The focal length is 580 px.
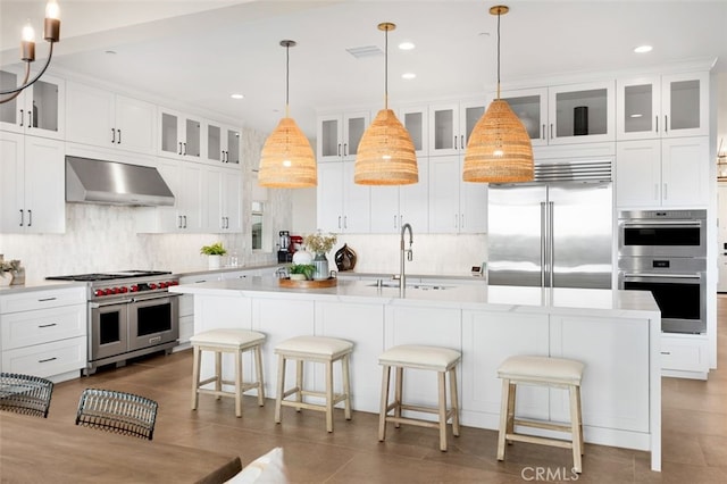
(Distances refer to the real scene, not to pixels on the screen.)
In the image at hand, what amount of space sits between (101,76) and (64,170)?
98cm

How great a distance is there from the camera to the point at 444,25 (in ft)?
13.8

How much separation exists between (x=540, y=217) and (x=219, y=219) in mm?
4017

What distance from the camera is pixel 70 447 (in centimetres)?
162

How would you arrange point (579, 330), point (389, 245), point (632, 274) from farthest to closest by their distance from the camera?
point (389, 245) → point (632, 274) → point (579, 330)

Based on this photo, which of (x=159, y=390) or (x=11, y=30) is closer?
(x=11, y=30)

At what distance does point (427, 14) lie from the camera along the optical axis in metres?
4.00

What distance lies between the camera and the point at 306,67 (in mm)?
5301

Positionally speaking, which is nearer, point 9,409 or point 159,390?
point 9,409

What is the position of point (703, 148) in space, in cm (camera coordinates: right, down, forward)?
(308, -85, 528)

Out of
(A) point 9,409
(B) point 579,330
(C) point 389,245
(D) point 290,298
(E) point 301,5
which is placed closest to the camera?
(A) point 9,409

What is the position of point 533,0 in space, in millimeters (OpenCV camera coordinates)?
(1100, -1564, 3779)

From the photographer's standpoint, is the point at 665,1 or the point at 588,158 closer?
the point at 665,1

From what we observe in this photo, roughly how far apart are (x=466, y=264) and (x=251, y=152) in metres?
3.46

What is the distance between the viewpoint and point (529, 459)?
334cm

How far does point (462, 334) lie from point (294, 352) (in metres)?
1.13

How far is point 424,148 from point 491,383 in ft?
11.5

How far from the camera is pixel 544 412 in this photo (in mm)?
3689

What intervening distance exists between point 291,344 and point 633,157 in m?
3.69

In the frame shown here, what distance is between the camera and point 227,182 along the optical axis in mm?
7617

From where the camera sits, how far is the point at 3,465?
148cm

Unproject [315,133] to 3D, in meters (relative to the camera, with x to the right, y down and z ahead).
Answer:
(-0.70, -1.58, 8.50)

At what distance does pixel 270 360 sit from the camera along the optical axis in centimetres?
455
